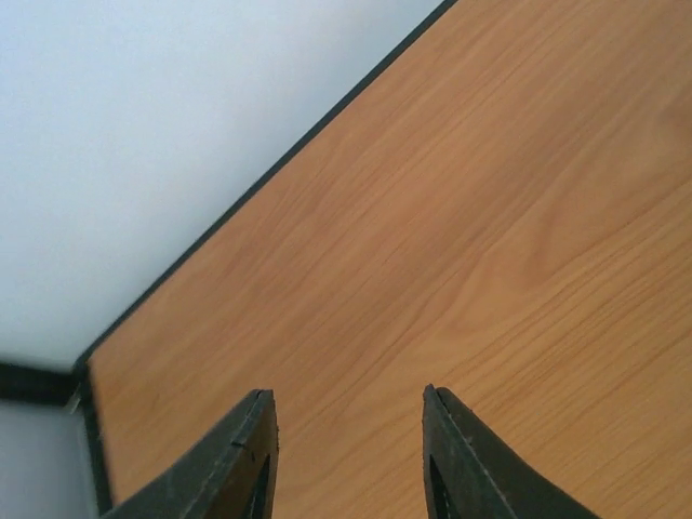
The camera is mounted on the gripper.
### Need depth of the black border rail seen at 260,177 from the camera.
approx. 38.6 cm

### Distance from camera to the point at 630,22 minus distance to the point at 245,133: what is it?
approx. -9.4 cm

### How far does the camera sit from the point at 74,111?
approx. 27.4 cm

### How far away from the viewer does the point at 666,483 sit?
approx. 16.8 cm

